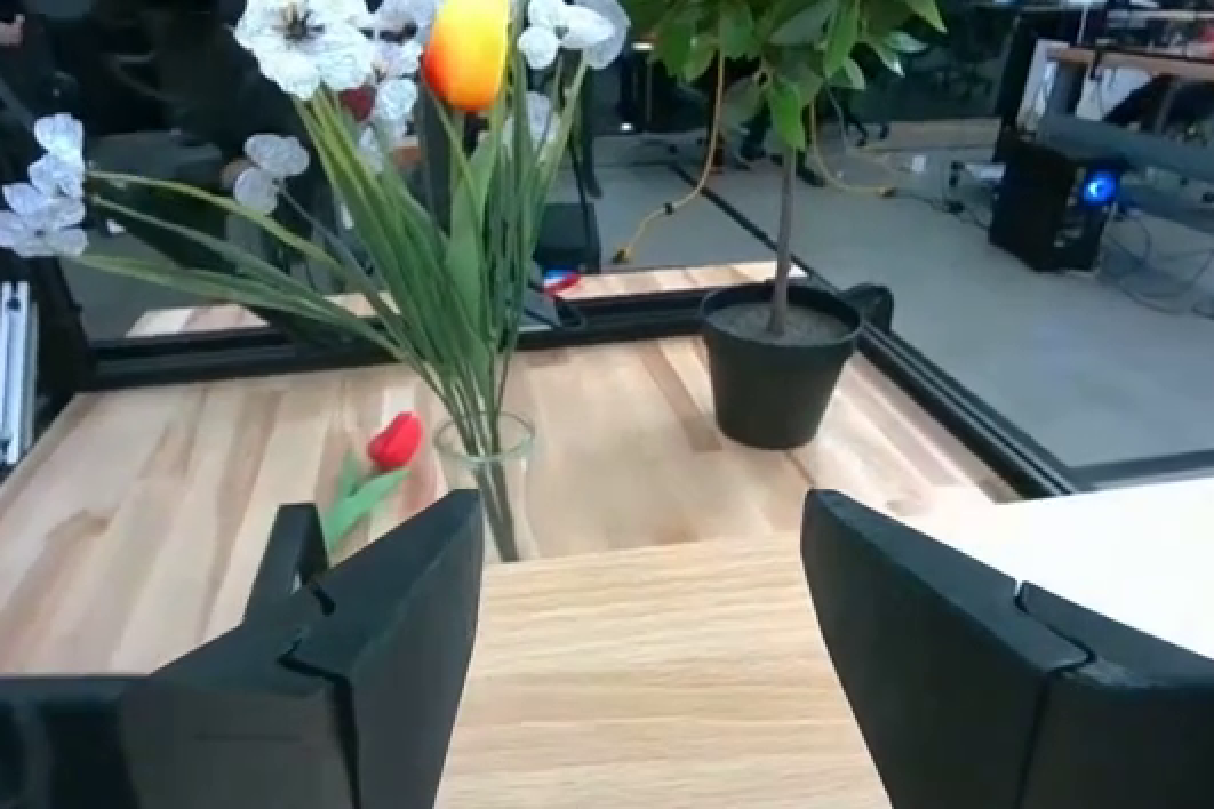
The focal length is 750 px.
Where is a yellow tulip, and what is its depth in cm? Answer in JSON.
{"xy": [465, 60], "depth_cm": 27.5}
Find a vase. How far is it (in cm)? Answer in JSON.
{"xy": [485, 442], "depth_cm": 34.3}
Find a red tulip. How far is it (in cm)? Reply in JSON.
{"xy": [394, 449], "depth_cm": 55.6}
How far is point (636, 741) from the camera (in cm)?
19.8
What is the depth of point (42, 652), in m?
0.41
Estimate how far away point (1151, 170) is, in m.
3.06
